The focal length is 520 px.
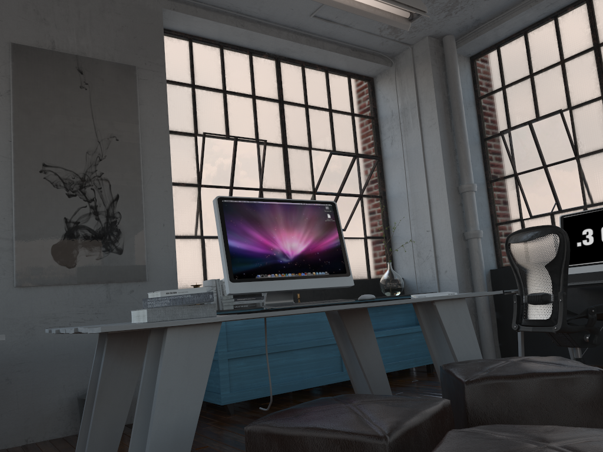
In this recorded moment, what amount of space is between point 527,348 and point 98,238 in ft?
12.7

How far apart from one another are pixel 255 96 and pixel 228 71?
1.09ft

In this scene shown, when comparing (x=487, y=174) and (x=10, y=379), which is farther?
(x=487, y=174)

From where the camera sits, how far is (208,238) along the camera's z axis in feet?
14.6

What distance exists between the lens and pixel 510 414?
1699 millimetres

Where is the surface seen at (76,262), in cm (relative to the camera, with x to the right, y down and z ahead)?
(-152, 15, 353)

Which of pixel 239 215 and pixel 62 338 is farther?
pixel 62 338

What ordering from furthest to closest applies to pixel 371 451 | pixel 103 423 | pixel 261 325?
pixel 261 325 > pixel 103 423 > pixel 371 451

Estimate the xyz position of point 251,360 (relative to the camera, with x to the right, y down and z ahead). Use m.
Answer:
(-0.35, 0.85, 3.71)

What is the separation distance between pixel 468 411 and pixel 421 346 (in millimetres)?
3039

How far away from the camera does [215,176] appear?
15.0ft

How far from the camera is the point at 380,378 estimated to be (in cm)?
330

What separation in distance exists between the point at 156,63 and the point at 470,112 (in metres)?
3.20

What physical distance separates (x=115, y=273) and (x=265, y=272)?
165cm

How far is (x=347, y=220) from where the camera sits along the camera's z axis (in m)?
5.69

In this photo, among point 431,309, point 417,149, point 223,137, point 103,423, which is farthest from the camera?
point 417,149

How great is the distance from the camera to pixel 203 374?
1.86 metres

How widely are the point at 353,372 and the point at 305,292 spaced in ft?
4.78

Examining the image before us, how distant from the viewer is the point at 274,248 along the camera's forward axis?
2.54 m

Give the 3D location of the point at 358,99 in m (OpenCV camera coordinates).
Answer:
(0.63, -1.56, 5.74)

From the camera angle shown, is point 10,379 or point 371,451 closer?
point 371,451

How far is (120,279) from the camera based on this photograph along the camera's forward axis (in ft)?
12.1

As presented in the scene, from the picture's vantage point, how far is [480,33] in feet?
16.8
